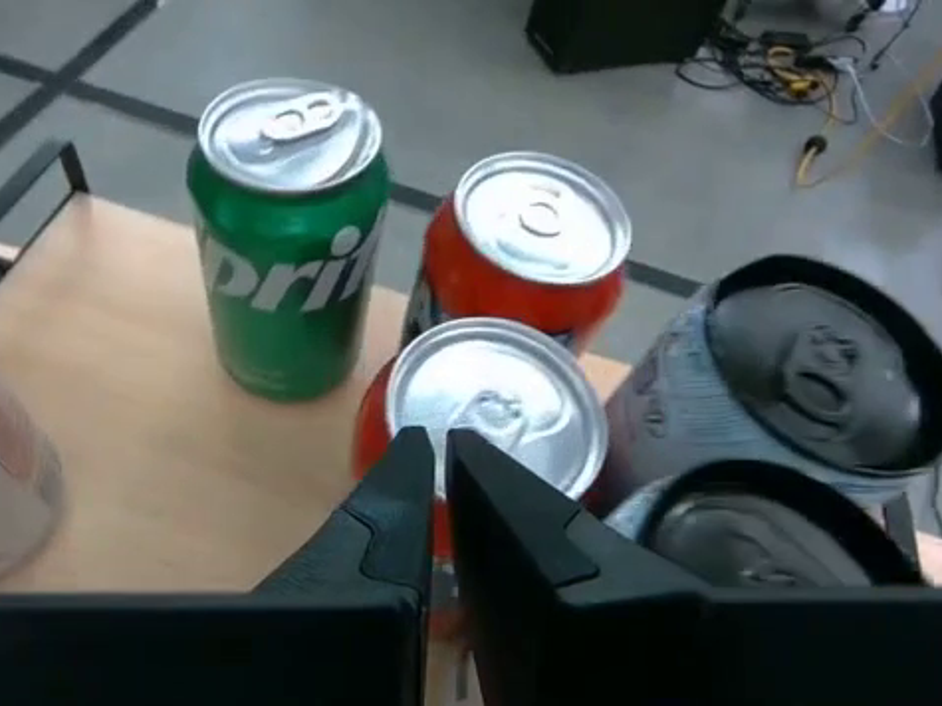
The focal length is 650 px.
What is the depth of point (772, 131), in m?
2.149
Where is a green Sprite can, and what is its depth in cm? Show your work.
Pixel: (286, 165)
Opposite edges: (199, 222), (373, 255)
Size in pixels = sqrt((373 - 199)^2 + (255 - 222)^2) = 177 px
True size ≈ 5.6 cm
Distance = focal length * true size / size in pixels = 650 * 5.6 / 177 = 20.6 cm
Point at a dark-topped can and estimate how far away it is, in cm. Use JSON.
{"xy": [794, 375], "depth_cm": 12.8}
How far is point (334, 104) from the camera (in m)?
0.200
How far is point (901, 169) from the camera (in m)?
2.112
